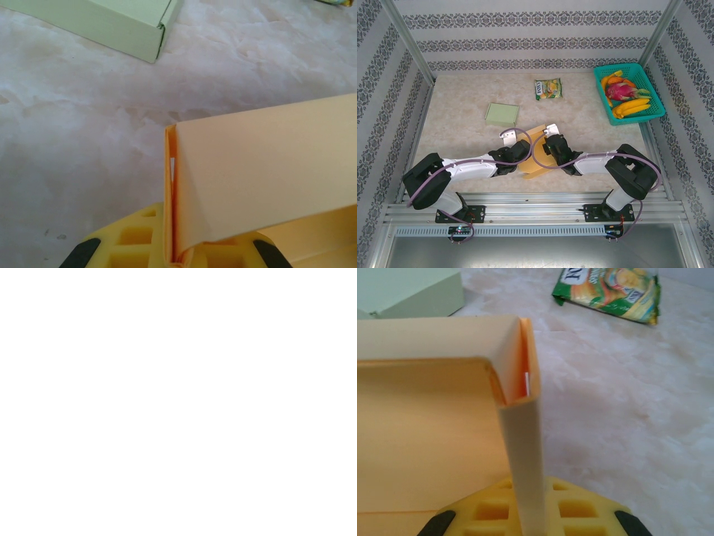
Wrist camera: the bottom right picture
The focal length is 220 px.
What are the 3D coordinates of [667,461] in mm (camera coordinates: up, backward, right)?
(-49, -186, 113)

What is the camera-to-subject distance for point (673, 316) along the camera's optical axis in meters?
0.33

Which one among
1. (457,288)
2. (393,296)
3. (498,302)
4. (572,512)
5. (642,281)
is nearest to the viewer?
(572,512)

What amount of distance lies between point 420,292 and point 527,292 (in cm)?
14.9

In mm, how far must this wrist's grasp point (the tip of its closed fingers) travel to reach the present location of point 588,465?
92

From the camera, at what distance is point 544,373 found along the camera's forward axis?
0.22 meters

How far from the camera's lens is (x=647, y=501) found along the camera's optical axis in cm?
16.5

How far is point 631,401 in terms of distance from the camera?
0.22 metres

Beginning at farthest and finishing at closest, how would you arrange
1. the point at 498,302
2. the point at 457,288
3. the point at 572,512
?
the point at 498,302 > the point at 457,288 > the point at 572,512

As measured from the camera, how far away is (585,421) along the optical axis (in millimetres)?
197

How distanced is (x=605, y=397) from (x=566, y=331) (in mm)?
100

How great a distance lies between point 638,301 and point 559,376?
6.53 inches

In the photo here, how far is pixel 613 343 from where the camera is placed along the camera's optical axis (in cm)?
26.8

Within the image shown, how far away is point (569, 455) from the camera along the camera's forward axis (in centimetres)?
17.7

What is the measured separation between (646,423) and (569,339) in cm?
12.6

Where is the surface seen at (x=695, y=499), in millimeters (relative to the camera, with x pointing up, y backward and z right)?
(-74, -171, 126)

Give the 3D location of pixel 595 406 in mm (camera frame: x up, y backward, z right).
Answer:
(-2, -208, 57)

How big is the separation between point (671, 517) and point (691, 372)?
178mm

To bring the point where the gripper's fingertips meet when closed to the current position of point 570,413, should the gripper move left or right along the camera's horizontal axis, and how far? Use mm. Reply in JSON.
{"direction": "right", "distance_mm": 31}

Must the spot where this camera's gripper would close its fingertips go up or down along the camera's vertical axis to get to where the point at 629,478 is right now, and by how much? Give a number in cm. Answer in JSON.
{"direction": "down", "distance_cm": 2.3}

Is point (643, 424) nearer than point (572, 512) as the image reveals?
No

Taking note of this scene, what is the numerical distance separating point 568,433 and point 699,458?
120mm

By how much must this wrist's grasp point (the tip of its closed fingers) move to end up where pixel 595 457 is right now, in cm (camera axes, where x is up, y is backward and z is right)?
(-0.8, -8.5, 4.9)

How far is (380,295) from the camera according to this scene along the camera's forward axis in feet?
0.63

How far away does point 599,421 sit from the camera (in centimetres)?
19.9

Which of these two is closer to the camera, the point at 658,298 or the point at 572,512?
the point at 572,512

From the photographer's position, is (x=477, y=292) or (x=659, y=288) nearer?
(x=477, y=292)
